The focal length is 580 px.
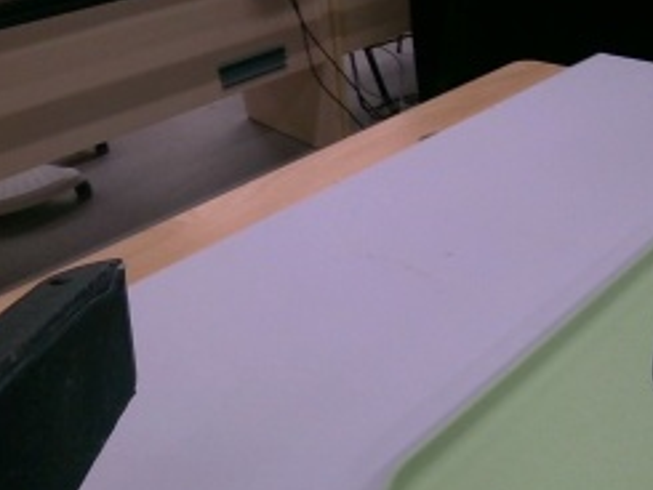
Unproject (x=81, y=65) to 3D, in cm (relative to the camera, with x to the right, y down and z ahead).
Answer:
(-52.4, -38.5, 123.8)

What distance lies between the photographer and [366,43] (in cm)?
170.0

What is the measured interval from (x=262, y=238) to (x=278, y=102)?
1555 mm

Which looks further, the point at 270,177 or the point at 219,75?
the point at 219,75

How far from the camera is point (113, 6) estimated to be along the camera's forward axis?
1.23 m

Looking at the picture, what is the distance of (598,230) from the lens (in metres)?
0.38

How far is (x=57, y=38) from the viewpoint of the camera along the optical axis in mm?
1184

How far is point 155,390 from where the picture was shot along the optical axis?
1.011 feet

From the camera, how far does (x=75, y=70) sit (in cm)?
123.4

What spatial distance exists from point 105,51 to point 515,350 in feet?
3.98

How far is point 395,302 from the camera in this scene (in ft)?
1.13

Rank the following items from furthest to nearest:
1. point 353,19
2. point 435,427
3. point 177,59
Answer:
point 353,19
point 177,59
point 435,427

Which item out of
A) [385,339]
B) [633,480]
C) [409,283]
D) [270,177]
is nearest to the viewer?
[633,480]

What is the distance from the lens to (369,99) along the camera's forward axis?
1.94m

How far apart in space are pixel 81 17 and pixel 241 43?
39.1cm

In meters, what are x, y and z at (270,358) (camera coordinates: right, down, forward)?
(-0.031, 0.062, 0.318)

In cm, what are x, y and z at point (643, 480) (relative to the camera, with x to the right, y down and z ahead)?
(13.0, 9.7, 23.3)

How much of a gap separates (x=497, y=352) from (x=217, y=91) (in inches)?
51.26

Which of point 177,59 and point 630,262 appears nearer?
point 630,262

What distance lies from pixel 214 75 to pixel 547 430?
1346 millimetres

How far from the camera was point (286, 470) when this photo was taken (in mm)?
260

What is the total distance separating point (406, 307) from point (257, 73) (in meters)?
1.30

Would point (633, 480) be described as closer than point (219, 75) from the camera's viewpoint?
Yes
